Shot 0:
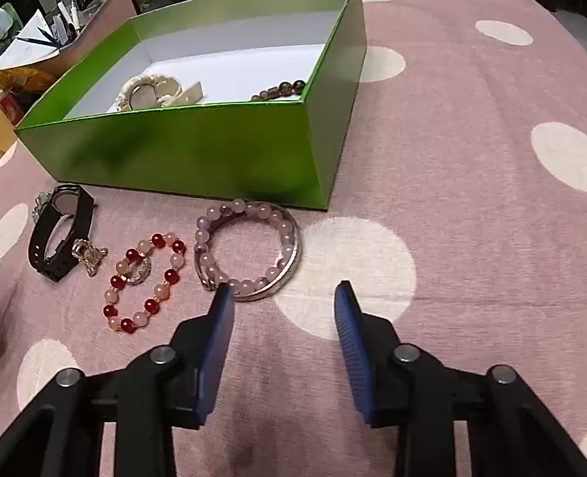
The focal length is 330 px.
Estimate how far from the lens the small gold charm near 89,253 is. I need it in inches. 7.6
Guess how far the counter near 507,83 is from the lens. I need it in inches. 8.6
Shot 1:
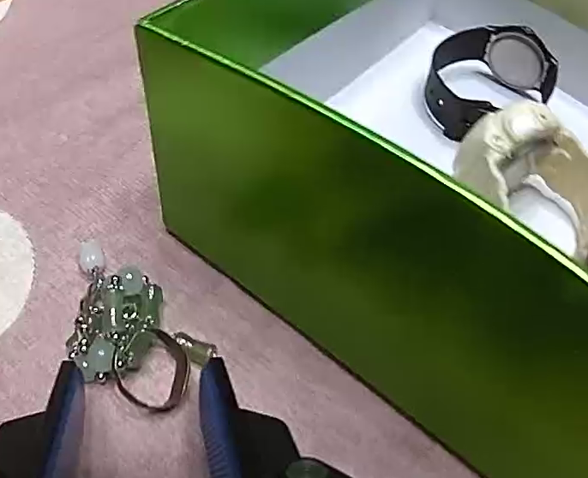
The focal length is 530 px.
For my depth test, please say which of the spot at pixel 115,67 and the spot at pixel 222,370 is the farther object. spot at pixel 115,67
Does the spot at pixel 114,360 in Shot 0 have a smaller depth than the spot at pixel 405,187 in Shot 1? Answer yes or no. no
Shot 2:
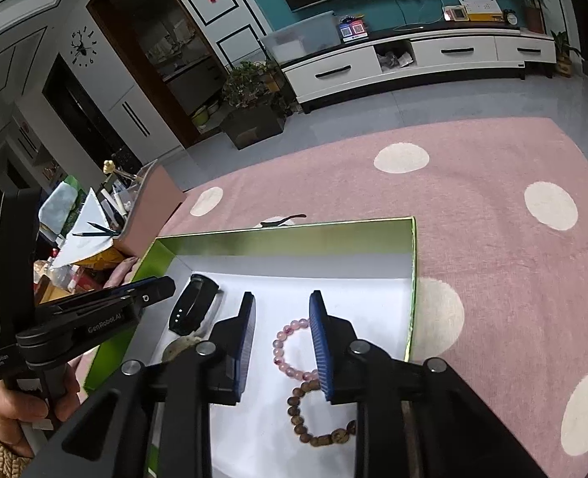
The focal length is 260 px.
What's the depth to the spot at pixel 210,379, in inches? 2.8
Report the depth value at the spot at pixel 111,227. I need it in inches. 16.4
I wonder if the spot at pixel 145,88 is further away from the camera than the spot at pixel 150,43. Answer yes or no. no
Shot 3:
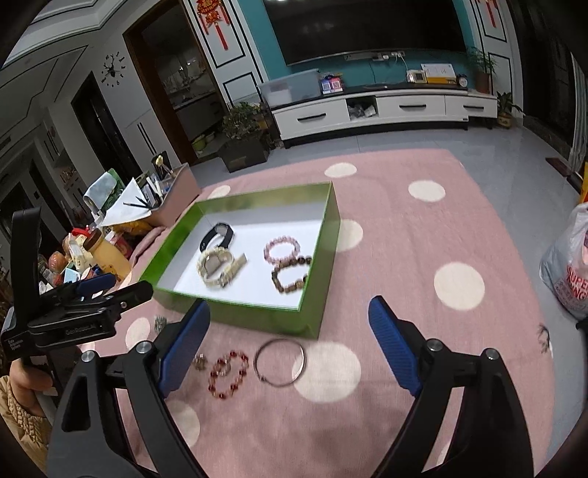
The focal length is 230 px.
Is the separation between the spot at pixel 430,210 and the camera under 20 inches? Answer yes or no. yes
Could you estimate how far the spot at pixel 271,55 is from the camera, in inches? 59.5
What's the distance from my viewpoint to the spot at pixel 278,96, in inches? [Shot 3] 61.6
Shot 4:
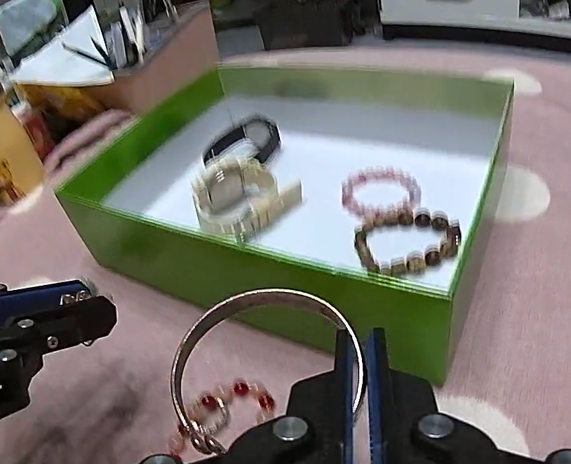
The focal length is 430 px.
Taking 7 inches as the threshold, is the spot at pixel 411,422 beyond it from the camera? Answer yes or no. no
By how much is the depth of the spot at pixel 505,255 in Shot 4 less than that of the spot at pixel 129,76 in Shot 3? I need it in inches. 54.6
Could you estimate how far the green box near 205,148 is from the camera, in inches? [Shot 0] 6.5
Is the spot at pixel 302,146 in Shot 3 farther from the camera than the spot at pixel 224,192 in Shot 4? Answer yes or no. yes
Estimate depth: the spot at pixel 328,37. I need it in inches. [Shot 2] 47.3
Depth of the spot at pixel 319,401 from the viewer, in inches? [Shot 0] 5.3
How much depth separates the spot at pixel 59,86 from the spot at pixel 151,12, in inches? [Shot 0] 1.8
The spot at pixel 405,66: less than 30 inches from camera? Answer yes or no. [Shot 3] no
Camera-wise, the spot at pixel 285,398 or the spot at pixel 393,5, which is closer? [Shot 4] spot at pixel 285,398
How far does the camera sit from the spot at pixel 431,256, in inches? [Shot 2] 7.9
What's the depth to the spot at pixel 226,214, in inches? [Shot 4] 13.1
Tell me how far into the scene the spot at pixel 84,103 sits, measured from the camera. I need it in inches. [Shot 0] 11.0
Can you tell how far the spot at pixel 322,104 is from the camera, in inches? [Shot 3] 60.3
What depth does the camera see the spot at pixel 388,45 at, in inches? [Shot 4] 68.9
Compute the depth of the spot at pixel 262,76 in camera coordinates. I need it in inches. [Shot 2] 61.5
